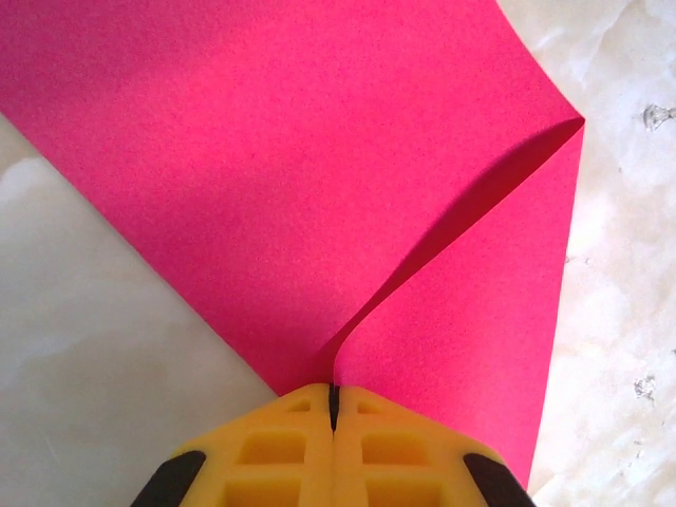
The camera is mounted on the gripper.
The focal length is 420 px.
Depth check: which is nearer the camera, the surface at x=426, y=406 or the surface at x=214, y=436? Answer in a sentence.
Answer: The surface at x=214, y=436 is nearer the lens.
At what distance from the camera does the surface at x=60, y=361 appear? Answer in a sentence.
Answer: The surface at x=60, y=361 sits about 3.1 in away.
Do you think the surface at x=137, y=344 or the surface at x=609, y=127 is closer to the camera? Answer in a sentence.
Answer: The surface at x=137, y=344 is nearer the lens.
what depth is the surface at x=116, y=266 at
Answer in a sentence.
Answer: It's about 3.2 in away.
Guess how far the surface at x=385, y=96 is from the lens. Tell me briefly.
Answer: Maybe 3.6 in.
